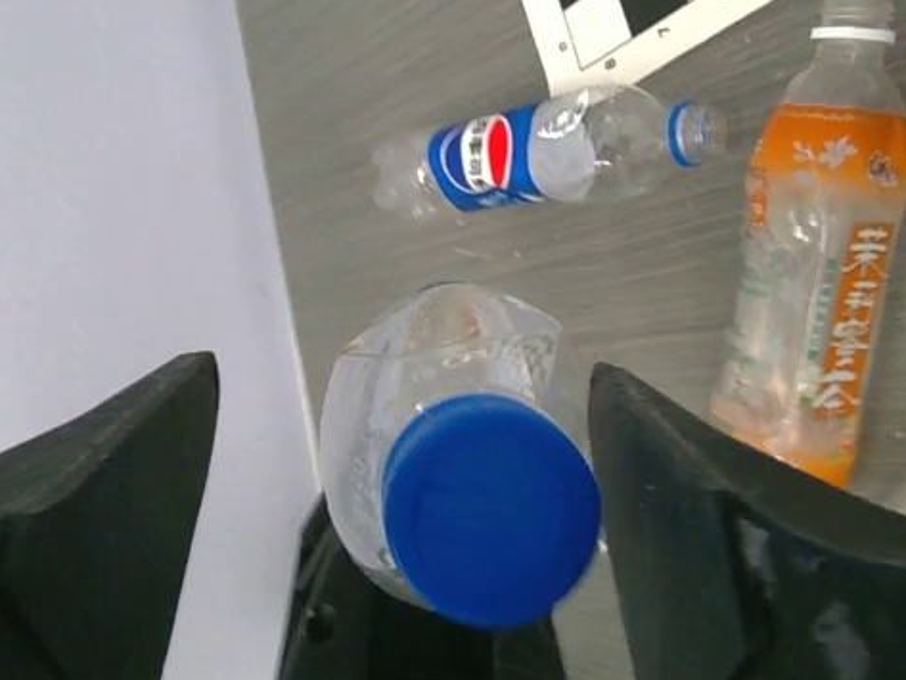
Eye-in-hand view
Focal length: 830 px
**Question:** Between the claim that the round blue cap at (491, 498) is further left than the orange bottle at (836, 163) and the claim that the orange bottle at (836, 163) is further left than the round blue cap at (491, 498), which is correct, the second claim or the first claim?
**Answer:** the first claim

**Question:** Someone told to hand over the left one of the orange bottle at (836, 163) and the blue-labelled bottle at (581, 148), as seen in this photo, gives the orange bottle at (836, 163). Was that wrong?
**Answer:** yes

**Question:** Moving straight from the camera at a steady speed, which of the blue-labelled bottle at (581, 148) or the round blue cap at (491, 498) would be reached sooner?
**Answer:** the round blue cap

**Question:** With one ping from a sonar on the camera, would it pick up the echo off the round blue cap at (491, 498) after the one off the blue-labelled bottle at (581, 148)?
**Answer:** no

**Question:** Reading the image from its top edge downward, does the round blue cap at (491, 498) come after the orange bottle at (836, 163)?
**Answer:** yes

